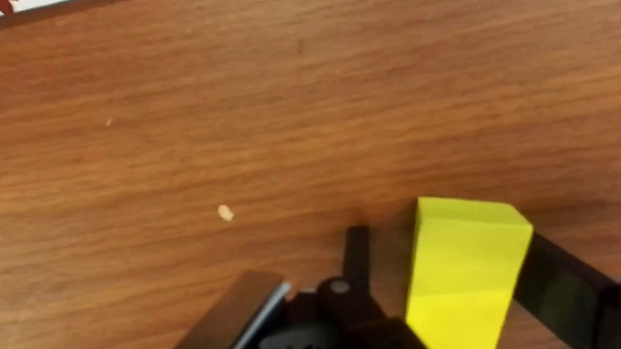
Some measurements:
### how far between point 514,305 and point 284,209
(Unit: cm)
8.3 cm.

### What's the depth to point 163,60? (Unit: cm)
17.4 cm.

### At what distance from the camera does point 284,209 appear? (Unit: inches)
6.9 in.

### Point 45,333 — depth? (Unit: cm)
20.1 cm.

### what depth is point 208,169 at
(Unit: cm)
17.7 cm.

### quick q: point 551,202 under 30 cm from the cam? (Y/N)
Y.

